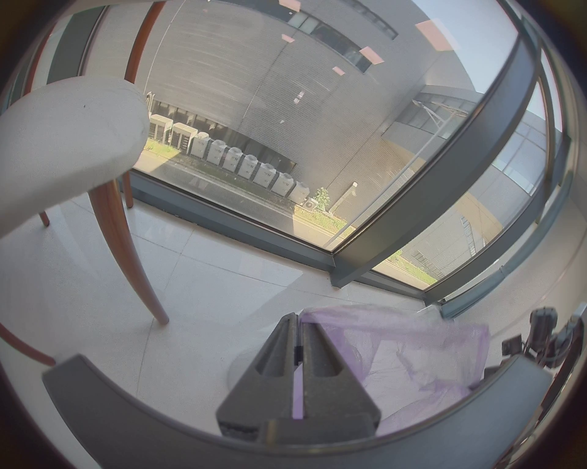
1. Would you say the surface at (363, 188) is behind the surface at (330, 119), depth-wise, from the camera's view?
yes
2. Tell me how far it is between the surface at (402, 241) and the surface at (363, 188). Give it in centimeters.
about 24.8 cm
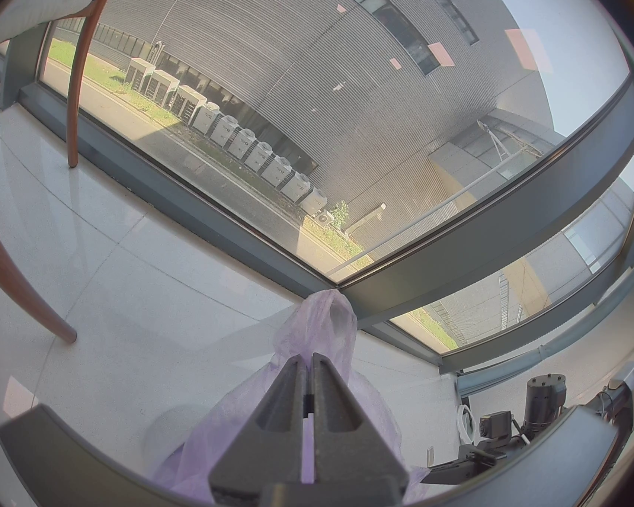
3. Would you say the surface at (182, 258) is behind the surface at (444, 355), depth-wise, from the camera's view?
no
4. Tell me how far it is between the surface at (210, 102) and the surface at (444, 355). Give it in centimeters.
about 208.8 cm
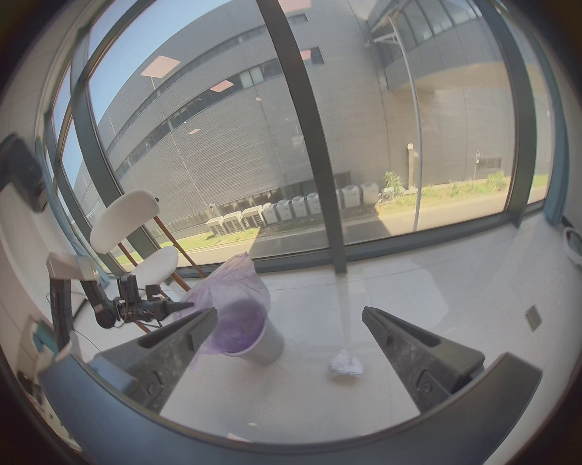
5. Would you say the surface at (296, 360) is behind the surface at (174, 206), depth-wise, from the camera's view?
no
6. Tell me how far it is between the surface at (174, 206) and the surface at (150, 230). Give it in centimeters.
about 45.6 cm
